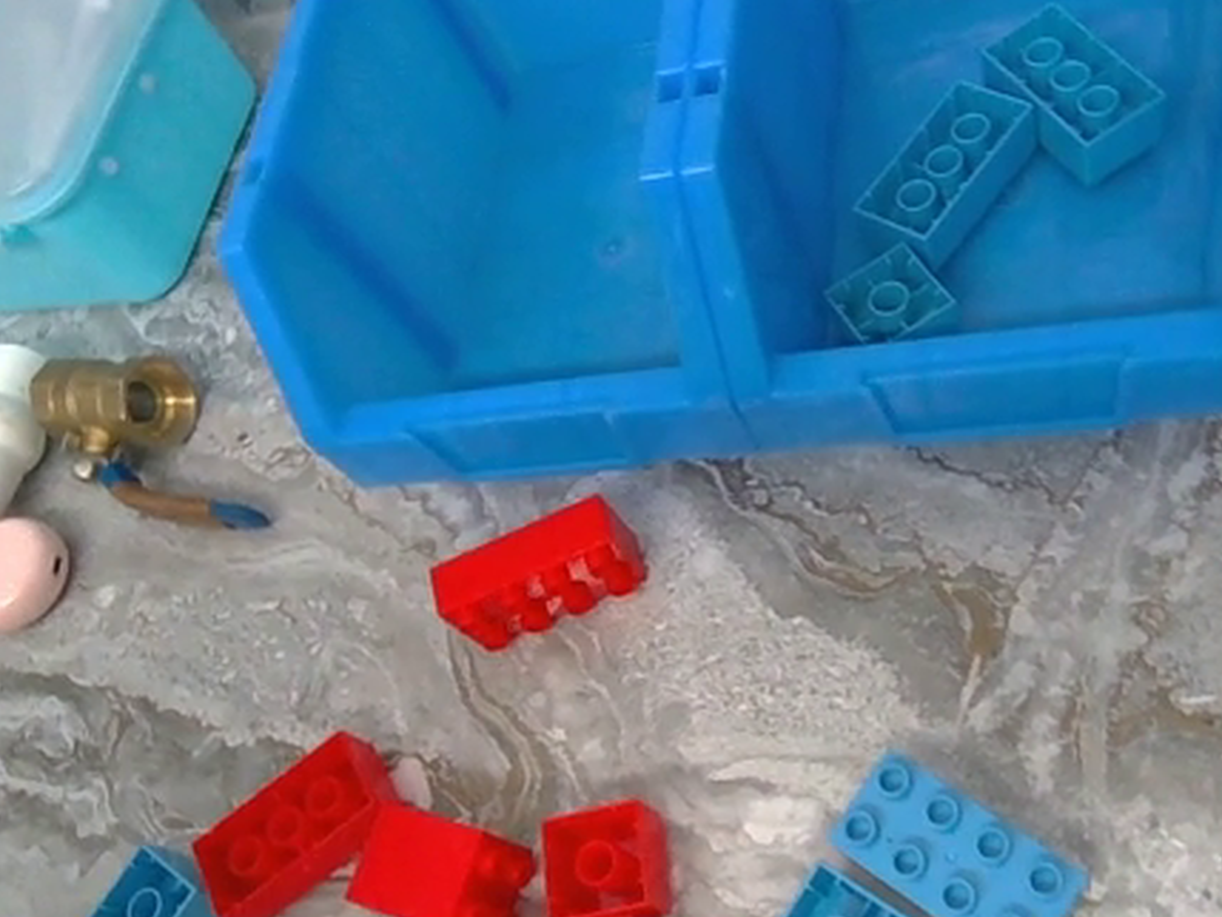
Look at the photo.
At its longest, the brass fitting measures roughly 2.6 inches.
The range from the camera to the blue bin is 18.0 inches.
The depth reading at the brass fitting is 17.6 inches.
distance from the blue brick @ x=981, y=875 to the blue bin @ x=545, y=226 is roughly 12.5 inches
